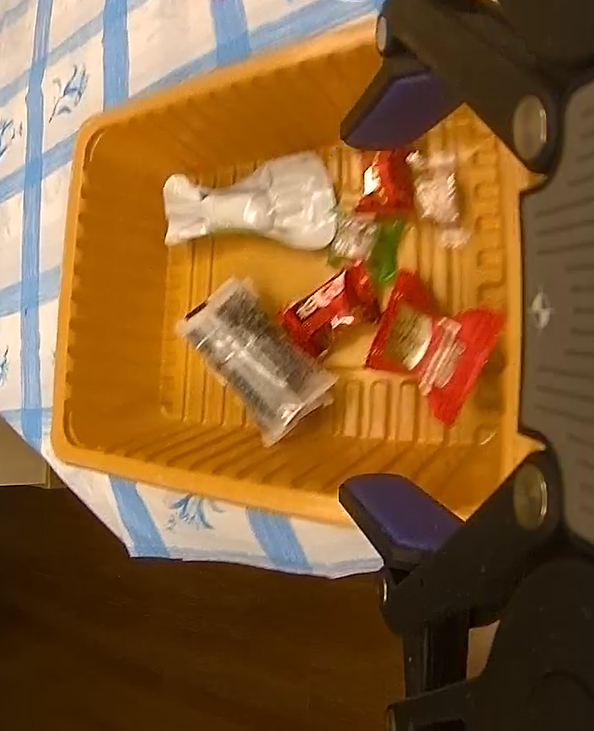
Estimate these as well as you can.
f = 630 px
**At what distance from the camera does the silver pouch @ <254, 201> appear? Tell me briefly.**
Roughly 33.6 cm from the viewpoint.

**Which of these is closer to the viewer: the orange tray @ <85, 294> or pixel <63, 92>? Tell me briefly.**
Looks like the orange tray @ <85, 294>.

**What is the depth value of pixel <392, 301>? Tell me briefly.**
That's 30.2 cm.

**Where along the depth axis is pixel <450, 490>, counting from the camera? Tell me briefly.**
Roughly 24.2 cm from the viewpoint.

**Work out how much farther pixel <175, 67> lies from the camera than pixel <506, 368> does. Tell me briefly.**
Estimated 13.5 cm.

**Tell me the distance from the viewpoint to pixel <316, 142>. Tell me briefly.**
It's roughly 33.6 cm from the lens.

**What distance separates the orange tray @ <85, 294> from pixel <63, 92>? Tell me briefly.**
Roughly 24.8 cm.

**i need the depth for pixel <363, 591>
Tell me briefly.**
Around 113.1 cm.

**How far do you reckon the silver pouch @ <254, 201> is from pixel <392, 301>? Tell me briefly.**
Best guess: 9.7 cm.

